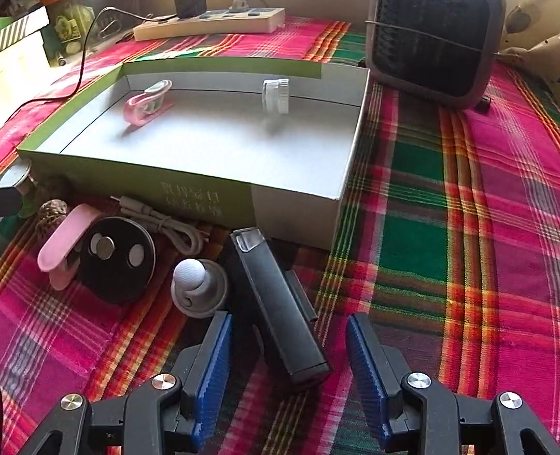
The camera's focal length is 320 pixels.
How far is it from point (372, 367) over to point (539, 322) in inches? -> 4.5 inches.
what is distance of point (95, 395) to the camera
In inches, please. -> 4.3 inches.
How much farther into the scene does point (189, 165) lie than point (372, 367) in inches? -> 4.6 inches.
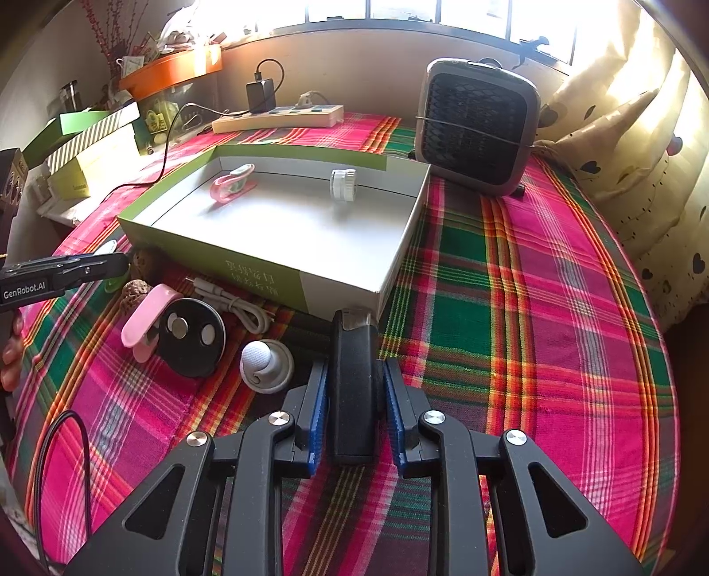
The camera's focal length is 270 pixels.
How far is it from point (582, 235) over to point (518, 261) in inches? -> 5.3 inches.
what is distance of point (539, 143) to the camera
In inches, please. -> 13.6 inches.
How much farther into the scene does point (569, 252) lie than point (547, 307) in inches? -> 1.6 inches.
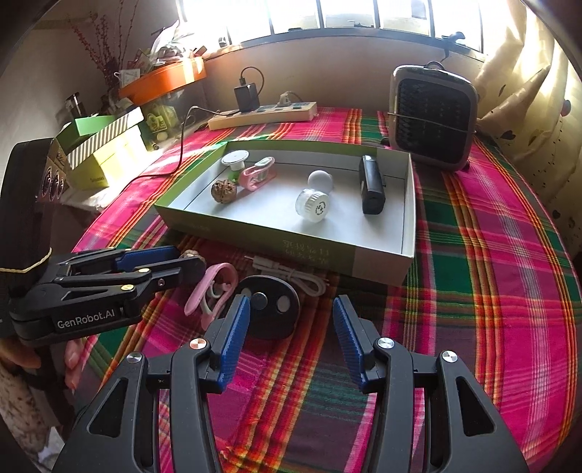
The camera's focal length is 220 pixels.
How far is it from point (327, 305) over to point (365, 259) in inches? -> 1.6 inches.
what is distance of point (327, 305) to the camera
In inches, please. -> 5.8 inches.
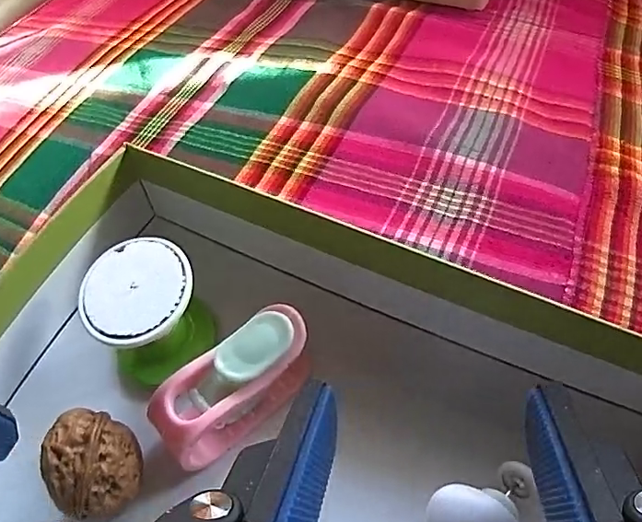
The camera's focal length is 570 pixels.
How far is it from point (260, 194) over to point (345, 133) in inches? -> 3.0 inches.
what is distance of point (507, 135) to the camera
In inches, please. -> 8.5 inches.
